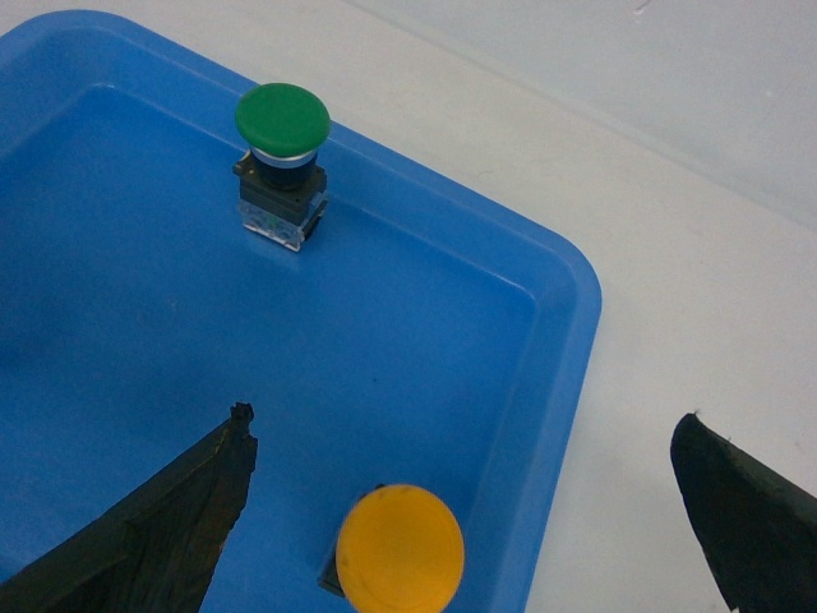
> How far forward, along the gripper's axis, is the green button at (282,120) from the tips of the jaws?
a) 3.8 inches b) 5.6 inches
b)
> How far forward, along the gripper's axis, is the yellow button at (398,551) from the tips of the jaws?
a) 0.8 inches b) 1.3 inches
a)
> Looking at the gripper, is the yellow button at (398,551) off to its left or its right?
a) right b) left
b)
> How far do I shift left or right to line up with the green button at (282,120)?
a) 2.6 inches to the right b) 2.6 inches to the left
b)
> how far up or down should you move the gripper, in its own frame, to line up on the yellow button at (398,551)?
a) 2.5 inches down b) 2.5 inches up
a)
